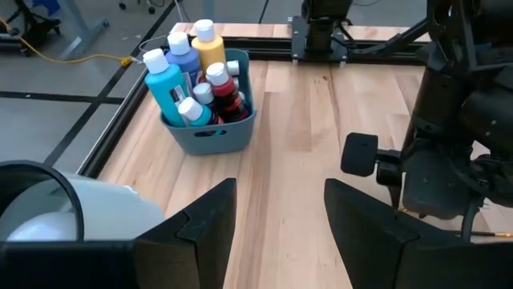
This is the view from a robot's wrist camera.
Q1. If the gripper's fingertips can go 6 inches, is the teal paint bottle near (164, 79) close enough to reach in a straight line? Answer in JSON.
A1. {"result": false}

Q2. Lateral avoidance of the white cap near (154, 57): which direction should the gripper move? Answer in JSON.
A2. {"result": "right"}

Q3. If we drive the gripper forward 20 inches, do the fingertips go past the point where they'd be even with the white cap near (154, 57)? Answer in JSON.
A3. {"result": true}

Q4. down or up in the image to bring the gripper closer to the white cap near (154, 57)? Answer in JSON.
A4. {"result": "up"}

